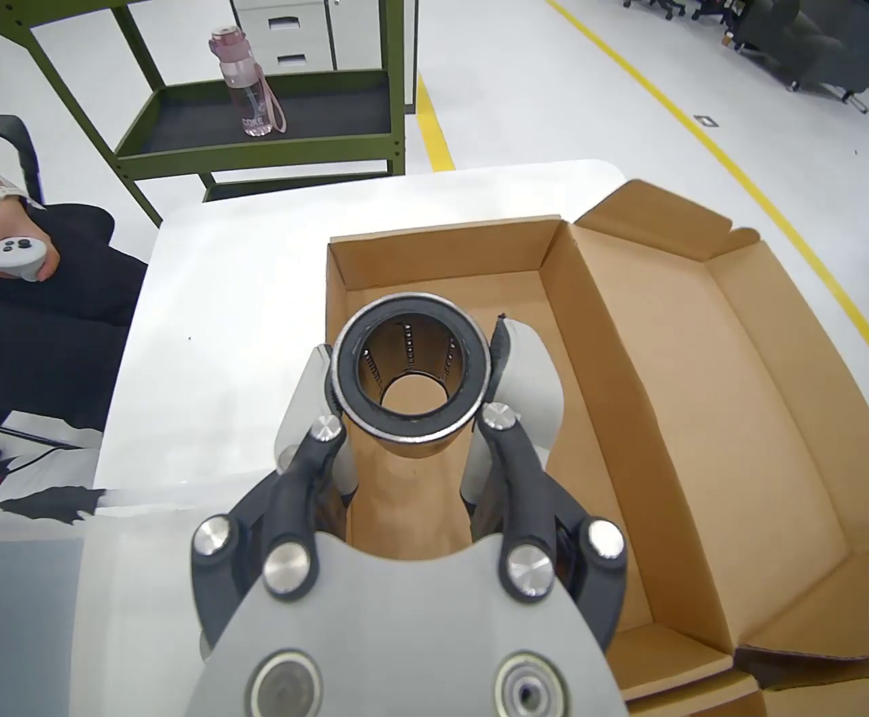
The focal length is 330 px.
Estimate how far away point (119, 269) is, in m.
0.475
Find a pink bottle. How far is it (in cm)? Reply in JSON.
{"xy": [247, 80], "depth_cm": 68.9}
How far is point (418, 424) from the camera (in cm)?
9.8
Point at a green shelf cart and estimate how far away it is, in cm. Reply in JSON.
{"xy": [317, 149], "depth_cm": 70.0}
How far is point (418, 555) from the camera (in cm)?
22.5
